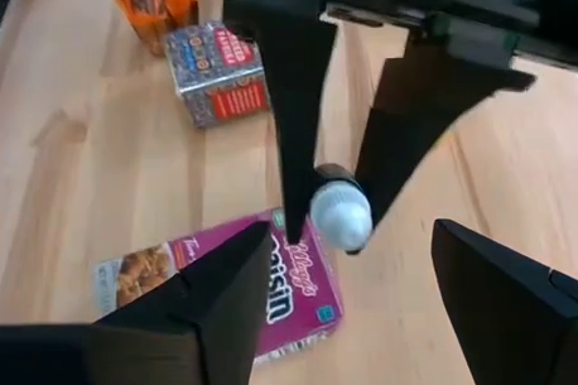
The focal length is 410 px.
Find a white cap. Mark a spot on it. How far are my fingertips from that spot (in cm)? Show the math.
Where the fingertips would meet: at (362, 242), depth ≈ 10.9 cm
White cap: at (340, 203), depth ≈ 11.6 cm
Ahead = object depth − fingertip depth = 11.6 − 10.9 = 0.7 cm
Right of the fingertips ≈ -0.6 cm
Down from the fingertips ≈ -1.0 cm
Distance = √(ahead² + right² + down²) = √(0.7² + (-0.6)² + (-1.0)²) = 1.4 cm
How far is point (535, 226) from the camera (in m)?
0.275
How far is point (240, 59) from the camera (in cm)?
28.3
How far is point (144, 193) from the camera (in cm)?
28.4
